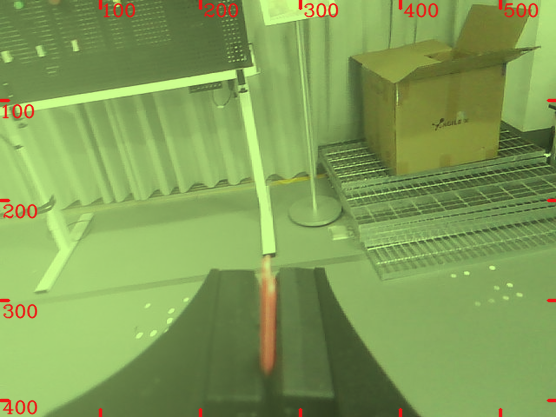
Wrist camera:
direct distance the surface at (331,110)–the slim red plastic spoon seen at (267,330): 2.43 m
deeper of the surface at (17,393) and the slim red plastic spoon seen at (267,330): The surface at (17,393)
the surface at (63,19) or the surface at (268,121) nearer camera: The surface at (63,19)
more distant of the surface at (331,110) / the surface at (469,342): The surface at (331,110)
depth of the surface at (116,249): 2.15 m
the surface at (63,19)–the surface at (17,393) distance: 1.29 m
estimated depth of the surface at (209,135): 2.41 m
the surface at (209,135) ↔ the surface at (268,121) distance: 0.34 m
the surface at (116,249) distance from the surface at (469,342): 1.61 m
